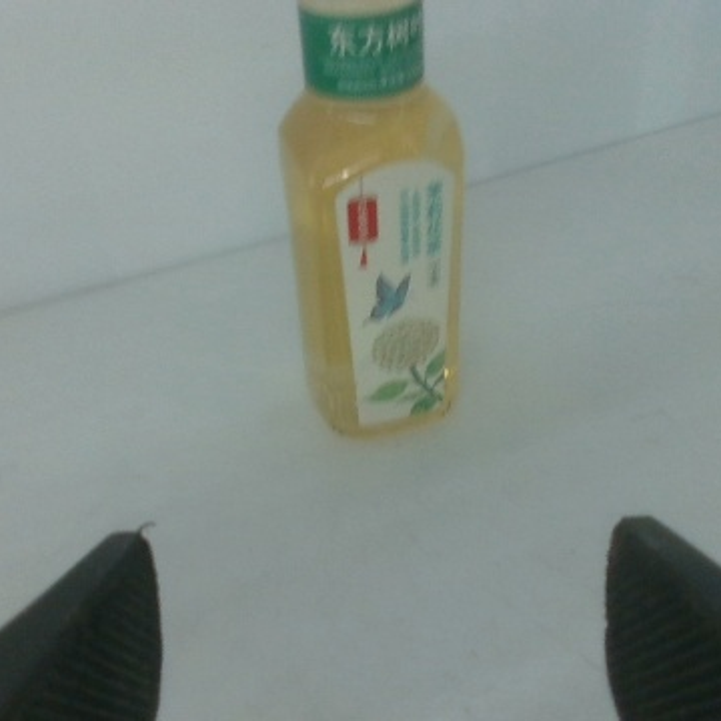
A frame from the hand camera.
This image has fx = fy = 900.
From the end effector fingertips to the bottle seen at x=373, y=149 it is 0.21 m.
